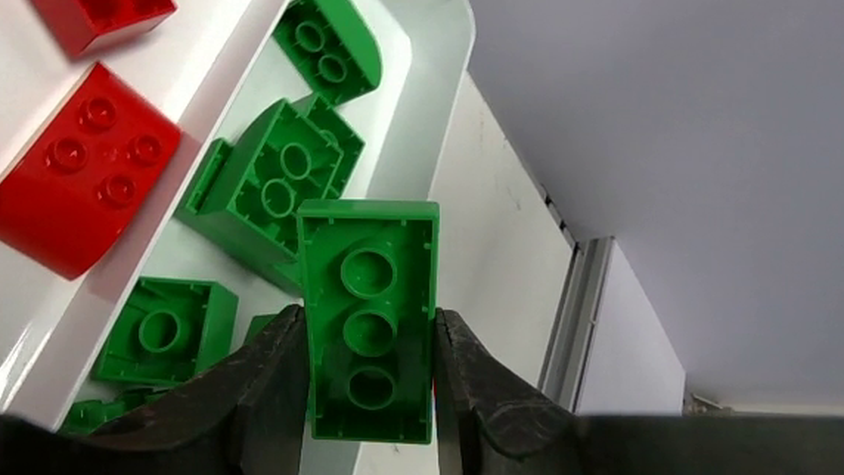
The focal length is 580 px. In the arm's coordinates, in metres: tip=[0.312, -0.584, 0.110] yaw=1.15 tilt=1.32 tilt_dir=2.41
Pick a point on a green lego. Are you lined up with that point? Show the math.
Green lego: at (371, 267)
Going straight down, the gripper lands at: (372, 321)
Gap right in the picture ≈ -0.013 m
Gap up in the picture ≈ 0.010 m
Picture right, in the arm's axes = (cos(yaw), sin(yaw)) = (cos(1.15), sin(1.15)) = (0.408, 0.913)
Picture up, in the arm's axes = (-sin(yaw), cos(yaw)) = (-0.913, 0.408)
Move = gap right * picture right + gap up * picture up = -0.013 * (0.408, 0.913) + 0.010 * (-0.913, 0.408) = (-0.014, -0.008) m
Target = tip + move = (0.312, -0.584) + (-0.014, -0.008) = (0.298, -0.592) m
Distance to move = sqrt((-0.014)^2 + (-0.008)^2) = 0.016 m
Lined up (within 0.02 m)? 0.016 < 0.02, so yes
